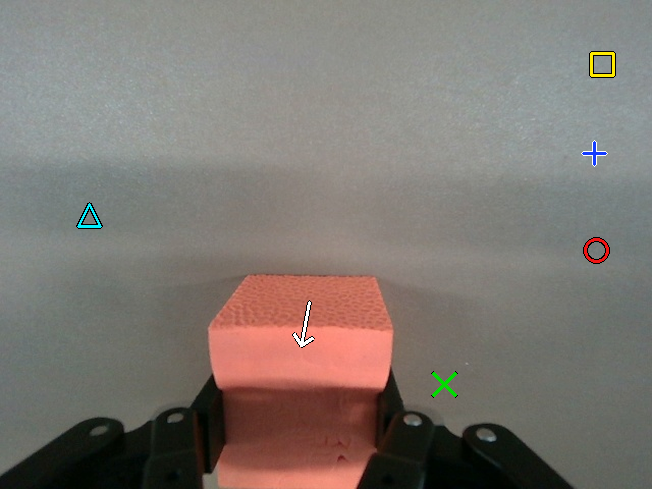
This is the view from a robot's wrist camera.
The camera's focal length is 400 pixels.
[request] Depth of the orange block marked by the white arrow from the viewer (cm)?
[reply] 12.8
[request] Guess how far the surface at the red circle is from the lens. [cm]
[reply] 17.3
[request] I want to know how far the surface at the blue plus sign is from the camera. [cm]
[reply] 16.4
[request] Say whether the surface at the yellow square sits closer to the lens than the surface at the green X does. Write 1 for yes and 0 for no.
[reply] 1
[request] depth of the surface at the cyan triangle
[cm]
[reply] 17.5
